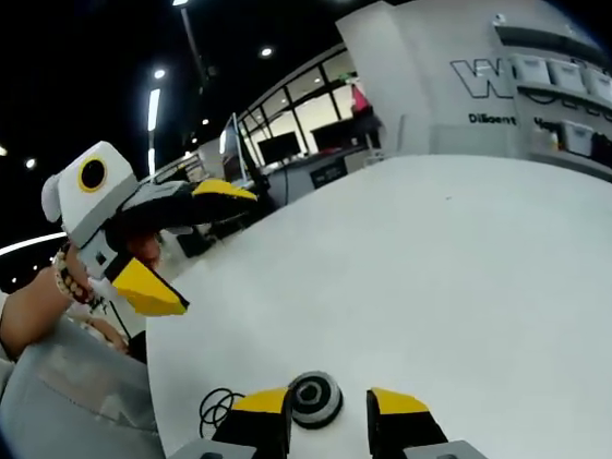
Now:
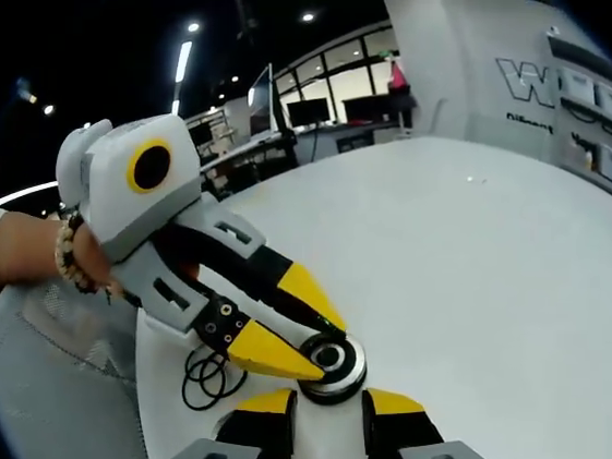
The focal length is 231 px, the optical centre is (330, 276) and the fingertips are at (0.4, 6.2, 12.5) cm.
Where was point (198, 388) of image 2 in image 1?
[213, 428]
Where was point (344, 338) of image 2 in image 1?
[320, 375]
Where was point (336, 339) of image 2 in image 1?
[315, 378]
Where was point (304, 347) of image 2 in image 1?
[290, 387]
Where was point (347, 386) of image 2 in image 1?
[327, 414]
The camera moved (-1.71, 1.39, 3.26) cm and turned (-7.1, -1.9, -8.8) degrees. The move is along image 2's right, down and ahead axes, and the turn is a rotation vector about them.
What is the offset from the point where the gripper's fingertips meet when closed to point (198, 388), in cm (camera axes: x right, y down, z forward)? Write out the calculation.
Match in image 1: (213, 428)
Lens distortion: too large to triangulate
Depth ≈ 13.7 cm
Right of the camera ≈ -9.9 cm
Down from the camera ≈ 8.4 cm
Offset = (right, down, depth) - fingertips = (-9.9, 8.4, 13.7) - (0.4, 6.2, 12.5) = (-10.3, 2.2, 1.2) cm
Between the fingers? no
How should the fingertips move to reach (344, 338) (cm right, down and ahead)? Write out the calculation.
Match in image 1: (320, 375)
Lens distortion: too large to triangulate
Depth ≈ 13.1 cm
Right of the camera = (x - centre x) × depth / focal length = (344 - 330) × 13.1 / 231 = 0.8 cm
Down from the camera = (y - centre y) × depth / focal length = (338 - 276) × 13.1 / 231 = 3.5 cm
Offset = (right, down, depth) - fingertips = (0.8, 3.5, 13.1) - (0.4, 6.2, 12.5) = (0.4, -2.7, 0.6) cm
Between the fingers? no
